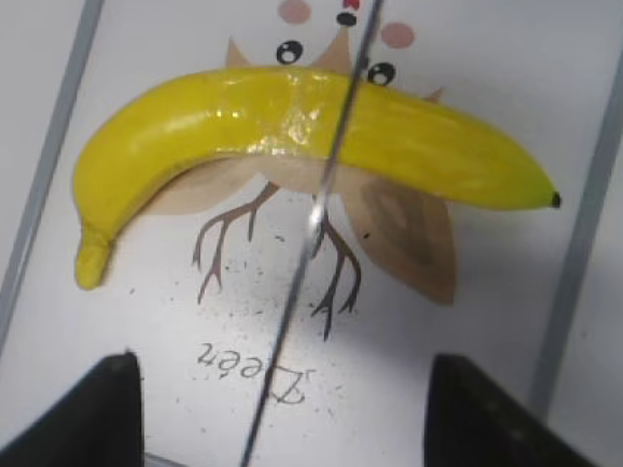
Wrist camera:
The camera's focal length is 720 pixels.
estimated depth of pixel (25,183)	0.307 metres.
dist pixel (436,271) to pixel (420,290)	0.010 metres.
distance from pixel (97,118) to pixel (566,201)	0.195 metres.
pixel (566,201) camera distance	0.292 metres.
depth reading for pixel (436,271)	0.292 metres.
